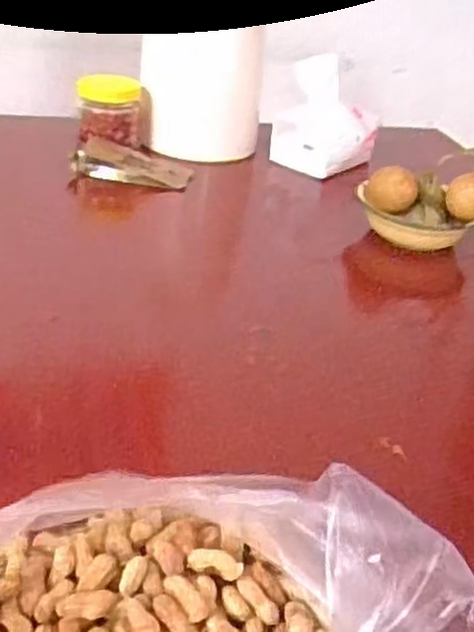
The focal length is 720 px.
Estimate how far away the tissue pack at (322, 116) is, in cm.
92.5
